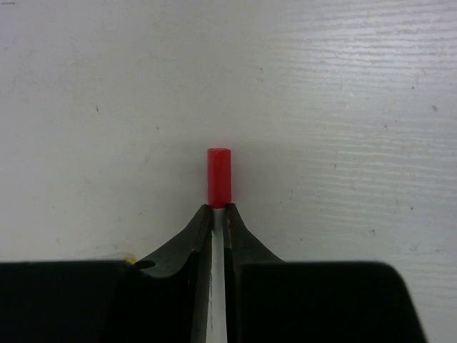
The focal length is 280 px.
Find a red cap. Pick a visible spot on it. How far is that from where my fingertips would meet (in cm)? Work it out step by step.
Where the fingertips would meet: at (220, 210), depth ≈ 14.9 cm
Red cap: at (219, 156), depth ≈ 14.3 cm
Ahead = object depth − fingertip depth = 14.3 − 14.9 = -0.6 cm
Right of the fingertips ≈ 0.0 cm
Down from the fingertips ≈ -2.8 cm
Straight-line distance = √(ahead² + right² + down²) = √((-0.6)² + 0.0² + (-2.8)²) = 2.9 cm
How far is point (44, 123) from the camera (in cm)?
17.1
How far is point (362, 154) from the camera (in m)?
0.14
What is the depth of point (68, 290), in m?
0.03
